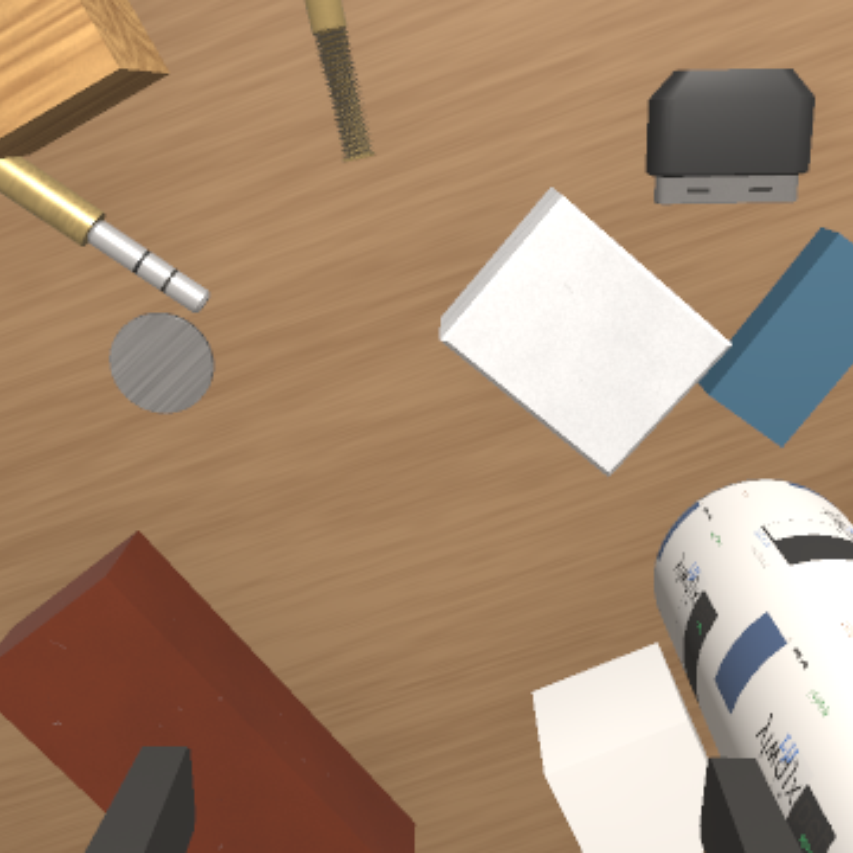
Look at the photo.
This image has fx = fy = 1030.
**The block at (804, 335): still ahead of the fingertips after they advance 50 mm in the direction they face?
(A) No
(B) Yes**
B

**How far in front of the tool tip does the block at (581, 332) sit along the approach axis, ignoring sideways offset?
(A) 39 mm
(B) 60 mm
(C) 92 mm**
C

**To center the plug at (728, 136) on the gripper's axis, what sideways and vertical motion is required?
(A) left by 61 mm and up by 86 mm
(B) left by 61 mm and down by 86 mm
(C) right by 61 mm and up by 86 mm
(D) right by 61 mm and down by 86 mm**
C

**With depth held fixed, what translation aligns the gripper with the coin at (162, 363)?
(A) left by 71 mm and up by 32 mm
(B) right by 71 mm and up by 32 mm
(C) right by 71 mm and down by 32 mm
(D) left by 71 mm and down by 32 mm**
A

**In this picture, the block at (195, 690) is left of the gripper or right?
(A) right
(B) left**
B

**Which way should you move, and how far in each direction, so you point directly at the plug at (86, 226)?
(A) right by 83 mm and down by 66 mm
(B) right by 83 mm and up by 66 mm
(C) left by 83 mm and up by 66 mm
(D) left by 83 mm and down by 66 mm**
C

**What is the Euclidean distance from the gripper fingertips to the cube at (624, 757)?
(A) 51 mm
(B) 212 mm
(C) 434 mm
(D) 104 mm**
D

